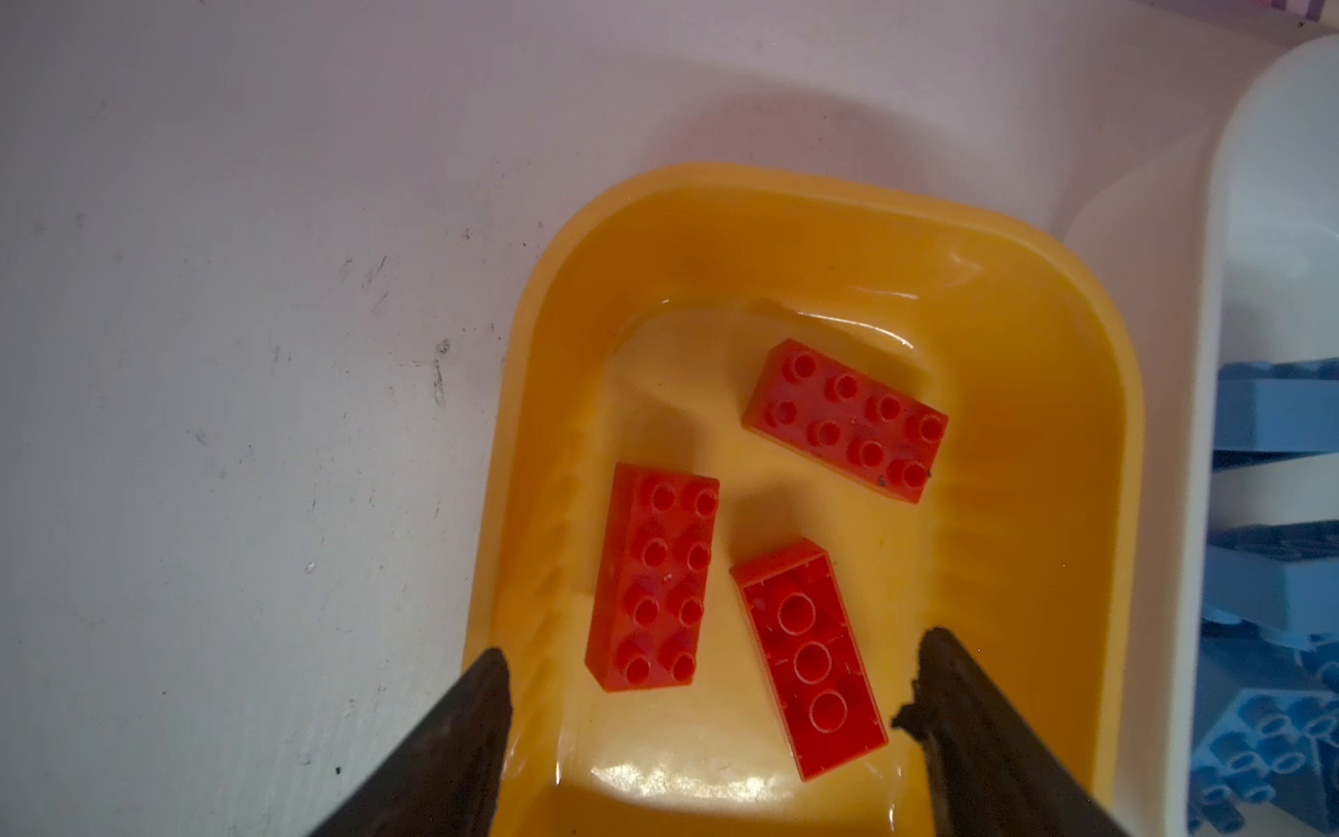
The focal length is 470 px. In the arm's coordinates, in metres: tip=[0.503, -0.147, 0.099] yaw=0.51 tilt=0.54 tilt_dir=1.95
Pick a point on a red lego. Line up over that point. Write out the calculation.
Red lego: at (662, 503)
Going straight down, the gripper lands at: (655, 596)
Offset right in the image ≈ 0.003 m
Offset up in the image ≈ 0.027 m
Image right, in the arm's axes = (cos(yaw), sin(yaw)) = (cos(0.51), sin(0.51)) = (0.873, 0.488)
Image up, in the arm's axes = (-sin(yaw), cos(yaw)) = (-0.488, 0.873)
Move = offset right × image right + offset up × image up = 0.003 × (0.873, 0.488) + 0.027 × (-0.488, 0.873) = (-0.011, 0.025) m
Target = tip + move = (0.503, -0.147) + (-0.011, 0.025) = (0.492, -0.122) m
Distance to move = √((-0.011)² + 0.025²) = 0.027 m
Lined up already (within 0.02 m)? 0.027 ≥ 0.02, so no
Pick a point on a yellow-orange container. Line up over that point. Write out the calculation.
Yellow-orange container: at (708, 263)
Going straight down, the gripper lands at: (655, 596)
Offset right in the image ≈ 0.018 m
Offset up in the image ≈ 0.101 m
Image right, in the arm's axes = (cos(yaw), sin(yaw)) = (cos(0.51), sin(0.51)) = (0.873, 0.488)
Image up, in the arm's axes = (-sin(yaw), cos(yaw)) = (-0.488, 0.873)
Move = offset right × image right + offset up × image up = 0.018 × (0.873, 0.488) + 0.101 × (-0.488, 0.873) = (-0.034, 0.097) m
Target = tip + move = (0.503, -0.147) + (-0.034, 0.097) = (0.469, -0.050) m
Distance to move = √((-0.034)² + 0.097²) = 0.103 m
Lined up already (within 0.02 m)? 0.103 ≥ 0.02, so no
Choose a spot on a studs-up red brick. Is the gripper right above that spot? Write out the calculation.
Studs-up red brick: at (820, 408)
Going straight down, the gripper lands at: (655, 596)
Offset right in the image ≈ 0.057 m
Offset up in the image ≈ 0.056 m
Image right, in the arm's axes = (cos(yaw), sin(yaw)) = (cos(0.51), sin(0.51)) = (0.873, 0.488)
Image up, in the arm's axes = (-sin(yaw), cos(yaw)) = (-0.488, 0.873)
Move = offset right × image right + offset up × image up = 0.057 × (0.873, 0.488) + 0.056 × (-0.488, 0.873) = (0.022, 0.077) m
Target = tip + move = (0.503, -0.147) + (0.022, 0.077) = (0.525, -0.070) m
Distance to move = √(0.022² + 0.077²) = 0.080 m
Lined up (within 0.02 m)? 0.080 ≥ 0.02, so no
